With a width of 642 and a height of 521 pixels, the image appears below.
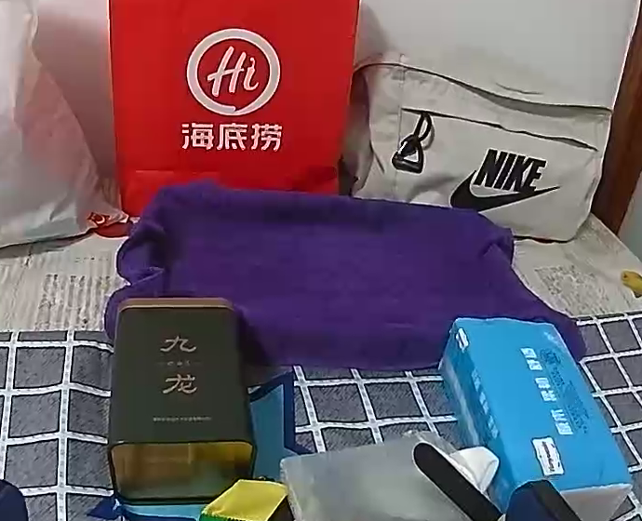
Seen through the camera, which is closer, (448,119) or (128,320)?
(128,320)

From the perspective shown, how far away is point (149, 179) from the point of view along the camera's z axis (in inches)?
21.95

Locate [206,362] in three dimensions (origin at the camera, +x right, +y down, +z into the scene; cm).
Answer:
(-6.7, 6.0, 32.8)

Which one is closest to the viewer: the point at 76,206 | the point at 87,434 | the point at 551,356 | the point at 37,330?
the point at 87,434

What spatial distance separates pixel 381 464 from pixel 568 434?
4.85 inches

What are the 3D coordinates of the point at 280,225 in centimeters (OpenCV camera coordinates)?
(-4.0, -3.5, 57.5)

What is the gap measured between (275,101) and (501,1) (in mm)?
376

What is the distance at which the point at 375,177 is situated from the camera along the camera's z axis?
61.4 cm

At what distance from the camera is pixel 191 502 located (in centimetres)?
31.2

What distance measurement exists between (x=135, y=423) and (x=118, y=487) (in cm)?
4.8

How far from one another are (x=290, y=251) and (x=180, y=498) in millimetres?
284

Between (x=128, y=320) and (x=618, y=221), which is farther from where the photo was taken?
(x=618, y=221)

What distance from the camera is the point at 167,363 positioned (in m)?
0.320

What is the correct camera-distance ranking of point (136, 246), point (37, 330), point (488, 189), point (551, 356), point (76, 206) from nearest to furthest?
point (551, 356), point (37, 330), point (136, 246), point (76, 206), point (488, 189)

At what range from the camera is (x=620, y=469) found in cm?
30.7

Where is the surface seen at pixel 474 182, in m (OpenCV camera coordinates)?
(0.166, -0.086, 0.601)

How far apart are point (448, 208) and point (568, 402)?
11.85 inches

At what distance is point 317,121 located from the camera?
55.1cm

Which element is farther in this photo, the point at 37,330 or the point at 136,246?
the point at 136,246

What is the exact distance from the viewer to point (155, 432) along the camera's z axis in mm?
280

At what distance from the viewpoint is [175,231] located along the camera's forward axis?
53.3 centimetres

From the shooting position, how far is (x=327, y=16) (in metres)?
0.496

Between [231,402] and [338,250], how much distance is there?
27.8 cm
